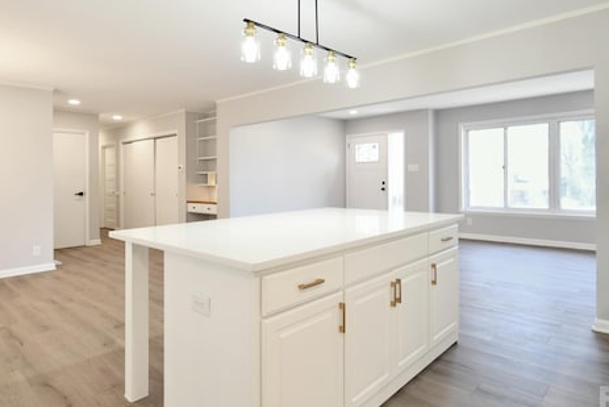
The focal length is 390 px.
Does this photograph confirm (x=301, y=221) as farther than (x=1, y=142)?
No

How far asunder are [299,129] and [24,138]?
165 inches

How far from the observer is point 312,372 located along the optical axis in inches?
63.1

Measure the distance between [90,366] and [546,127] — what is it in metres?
6.61

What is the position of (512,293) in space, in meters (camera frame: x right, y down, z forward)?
(2.05, 0.87, 3.84)

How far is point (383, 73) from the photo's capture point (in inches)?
155

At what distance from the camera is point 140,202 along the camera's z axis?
26.4ft

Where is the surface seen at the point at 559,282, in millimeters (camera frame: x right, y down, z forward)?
(2732, 837, 4150)

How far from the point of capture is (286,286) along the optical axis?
1477 millimetres

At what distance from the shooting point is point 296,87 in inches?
188

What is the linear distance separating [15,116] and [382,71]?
4439 millimetres

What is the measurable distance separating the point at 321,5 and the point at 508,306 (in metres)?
2.96

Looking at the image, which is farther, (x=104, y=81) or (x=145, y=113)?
(x=145, y=113)

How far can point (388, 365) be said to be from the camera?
2.05 meters

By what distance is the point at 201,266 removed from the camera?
63.5 inches

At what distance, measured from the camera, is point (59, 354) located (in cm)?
271

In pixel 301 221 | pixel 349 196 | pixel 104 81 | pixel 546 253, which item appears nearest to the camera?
pixel 301 221

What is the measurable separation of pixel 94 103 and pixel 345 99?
4148mm

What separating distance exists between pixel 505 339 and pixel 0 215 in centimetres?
553

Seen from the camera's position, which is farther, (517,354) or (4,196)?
(4,196)

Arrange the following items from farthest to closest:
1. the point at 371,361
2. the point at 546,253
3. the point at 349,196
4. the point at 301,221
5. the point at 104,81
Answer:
the point at 349,196 > the point at 546,253 > the point at 104,81 > the point at 301,221 > the point at 371,361

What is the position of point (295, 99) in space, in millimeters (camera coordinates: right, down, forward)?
(-110, -1297, 4780)

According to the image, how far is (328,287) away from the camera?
1.65 metres
